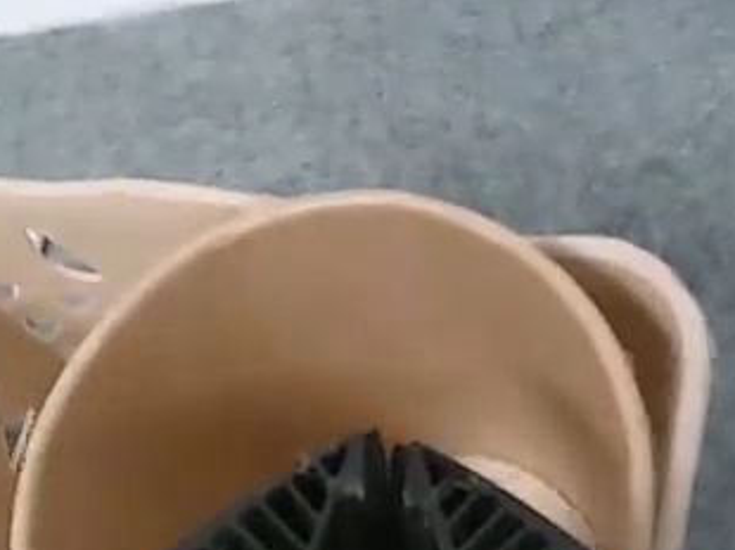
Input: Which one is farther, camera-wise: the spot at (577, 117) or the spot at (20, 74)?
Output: The spot at (20, 74)
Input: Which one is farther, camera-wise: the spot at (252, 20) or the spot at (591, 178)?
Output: The spot at (252, 20)
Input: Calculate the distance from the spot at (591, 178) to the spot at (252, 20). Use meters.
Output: 0.14 metres
